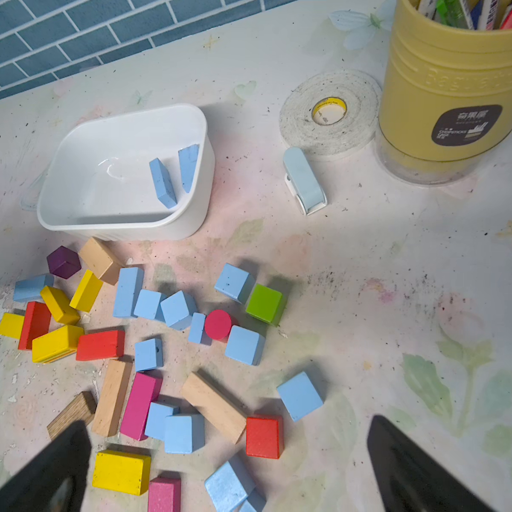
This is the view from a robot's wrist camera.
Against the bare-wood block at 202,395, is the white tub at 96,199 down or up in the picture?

Up.

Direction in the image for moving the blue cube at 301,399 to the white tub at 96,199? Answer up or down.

Up.

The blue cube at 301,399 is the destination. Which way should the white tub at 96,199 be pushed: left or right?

Right.

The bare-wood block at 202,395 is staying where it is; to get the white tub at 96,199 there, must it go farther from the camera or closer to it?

Closer.

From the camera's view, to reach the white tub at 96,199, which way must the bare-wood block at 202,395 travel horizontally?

Left.

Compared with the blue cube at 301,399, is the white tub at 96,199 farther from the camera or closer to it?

Farther.

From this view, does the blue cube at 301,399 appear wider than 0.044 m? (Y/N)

N.

